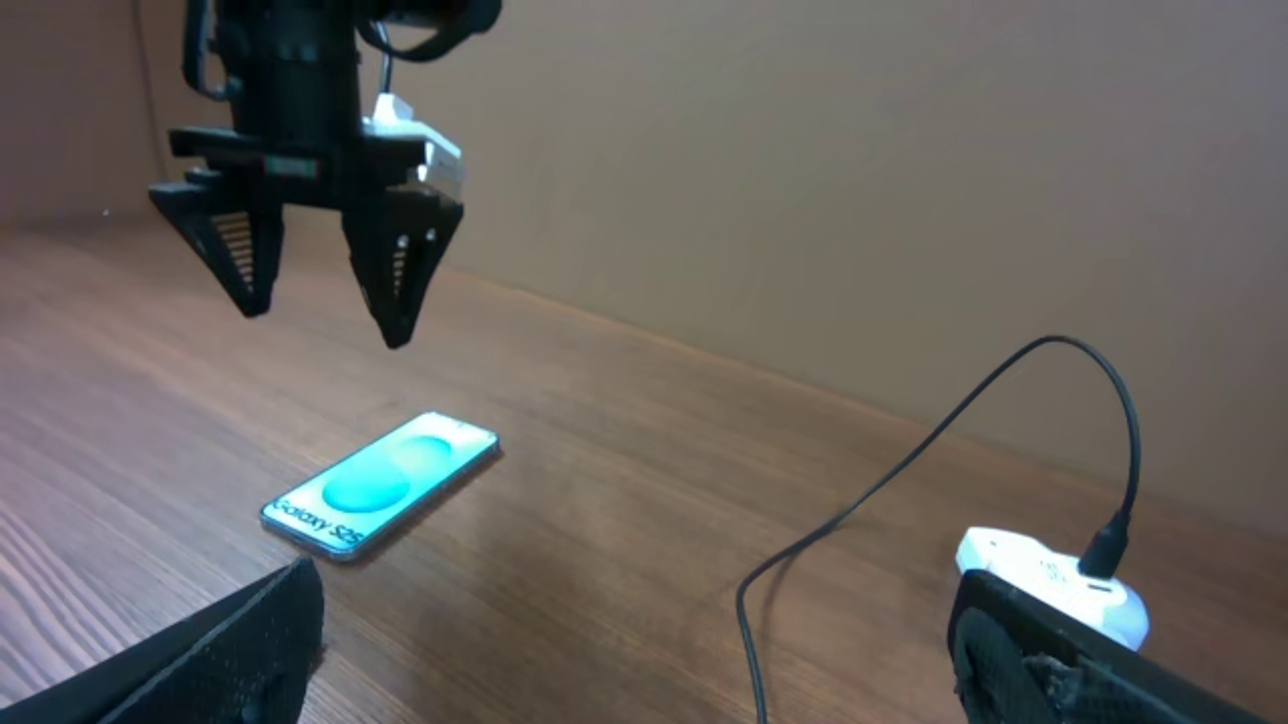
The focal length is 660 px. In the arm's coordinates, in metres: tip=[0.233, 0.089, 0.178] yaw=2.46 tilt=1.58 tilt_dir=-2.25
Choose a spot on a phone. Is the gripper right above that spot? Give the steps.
Phone: at (383, 485)
Spot straight below the gripper: below the picture
Gap right in the picture ~ -0.131 m
Gap up in the picture ~ 0.253 m
Picture right, in the arm's axes = (cos(yaw), sin(yaw)) = (cos(2.46), sin(2.46)) = (-0.777, 0.630)
Picture up, in the arm's axes = (-sin(yaw), cos(yaw)) = (-0.630, -0.777)
Move = gap right * picture right + gap up * picture up = -0.131 * (-0.777, 0.630) + 0.253 * (-0.630, -0.777) = (-0.058, -0.279) m
New position = tip + move = (0.233, 0.089) + (-0.058, -0.279) = (0.175, -0.190) m
Distance to move = sqrt((-0.058)**2 + (-0.279)**2) = 0.285 m
Lined up (within 0.02 m)? 0.285 >= 0.02, so no
